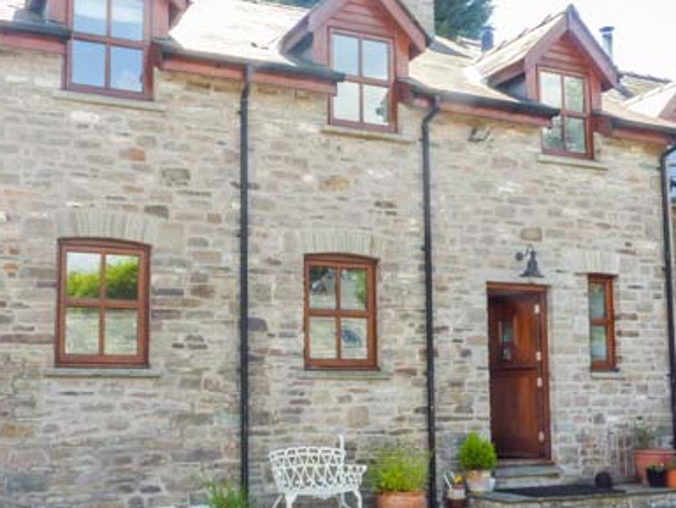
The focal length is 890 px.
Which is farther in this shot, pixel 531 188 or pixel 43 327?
pixel 531 188

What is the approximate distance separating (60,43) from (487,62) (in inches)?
274

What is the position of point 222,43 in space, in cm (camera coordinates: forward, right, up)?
(1168, -151, 275)

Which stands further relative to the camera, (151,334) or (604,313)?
(604,313)

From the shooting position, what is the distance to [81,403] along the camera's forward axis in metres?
9.88

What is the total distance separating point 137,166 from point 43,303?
1.98 metres

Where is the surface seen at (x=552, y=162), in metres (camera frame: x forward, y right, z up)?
(13.21, 3.17, 1.35)

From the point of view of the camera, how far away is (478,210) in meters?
12.6

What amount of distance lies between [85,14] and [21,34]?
91 cm

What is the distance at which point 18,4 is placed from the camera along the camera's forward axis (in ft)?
36.0

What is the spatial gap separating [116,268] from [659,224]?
8.50 m

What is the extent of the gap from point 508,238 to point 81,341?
20.0 ft

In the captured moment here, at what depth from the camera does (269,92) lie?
11.5 metres

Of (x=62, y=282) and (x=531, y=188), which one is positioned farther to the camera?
(x=531, y=188)

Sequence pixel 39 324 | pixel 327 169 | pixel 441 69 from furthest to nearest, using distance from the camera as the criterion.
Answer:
pixel 441 69 > pixel 327 169 > pixel 39 324

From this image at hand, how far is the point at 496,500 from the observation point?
11224 millimetres

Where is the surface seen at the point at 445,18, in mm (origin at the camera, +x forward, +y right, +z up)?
(29993, 3582, 7864)

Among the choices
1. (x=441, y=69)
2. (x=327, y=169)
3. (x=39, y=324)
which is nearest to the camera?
(x=39, y=324)

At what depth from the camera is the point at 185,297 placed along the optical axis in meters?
10.6

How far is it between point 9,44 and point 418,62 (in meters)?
6.33

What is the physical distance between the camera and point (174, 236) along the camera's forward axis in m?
10.7

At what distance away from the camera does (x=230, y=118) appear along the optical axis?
11239 mm

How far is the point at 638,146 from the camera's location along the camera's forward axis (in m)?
14.1
